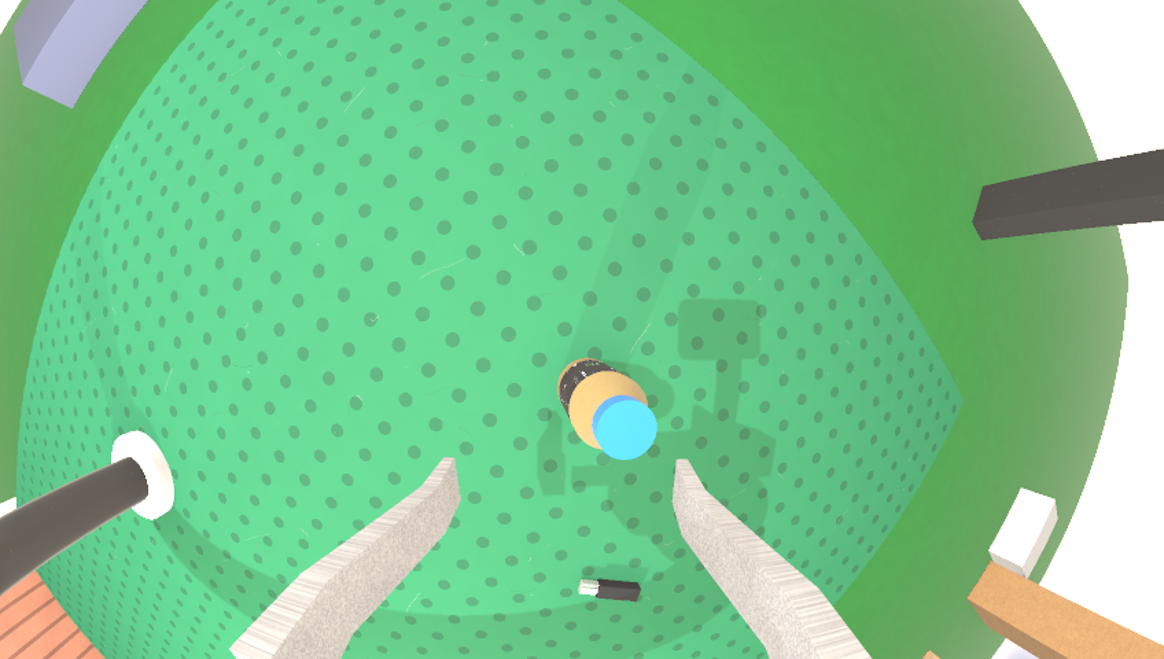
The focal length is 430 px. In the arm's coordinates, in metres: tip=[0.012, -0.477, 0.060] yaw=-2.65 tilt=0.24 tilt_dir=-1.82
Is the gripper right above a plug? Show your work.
Plug: pixel (610, 589)
Spot straight below the gripper: (542, 404)
Gap right in the image ≈ 0.052 m
Gap up in the image ≈ -0.165 m
Image right, in the arm's axes = (cos(yaw), sin(yaw)) = (cos(-2.65), sin(-2.65)) = (-0.882, -0.472)
Image up, in the arm's axes = (-sin(yaw), cos(yaw)) = (0.472, -0.882)
Move = gap right × image right + gap up × image up = 0.052 × (-0.882, -0.472) + (-0.165) × (0.472, -0.882) = (-0.124, 0.121) m
Target = tip + move = (0.012, -0.477) + (-0.124, 0.121) = (-0.112, -0.356) m
Distance to move = √((-0.124)² + 0.121²) = 0.173 m
Lined up (within 0.02 m)? 0.173 ≥ 0.02, so no
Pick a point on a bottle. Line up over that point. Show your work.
Bottle: pixel (607, 408)
Spot straight below the gripper: (542, 404)
Gap right in the image ≈ 0.024 m
Gap up in the image ≈ 0.023 m
Image right, in the arm's axes = (cos(yaw), sin(yaw)) = (cos(-2.65), sin(-2.65)) = (-0.882, -0.472)
Image up, in the arm's axes = (-sin(yaw), cos(yaw)) = (0.472, -0.882)
Move = gap right × image right + gap up × image up = 0.024 × (-0.882, -0.472) + 0.023 × (0.472, -0.882) = (-0.010, -0.032) m
Target = tip + move = (0.012, -0.477) + (-0.010, -0.032) = (0.002, -0.509) m
Distance to move = √((-0.010)² + (-0.032)²) = 0.034 m
Lined up before moving (within 0.02 m)? 0.034 ≥ 0.02, so no
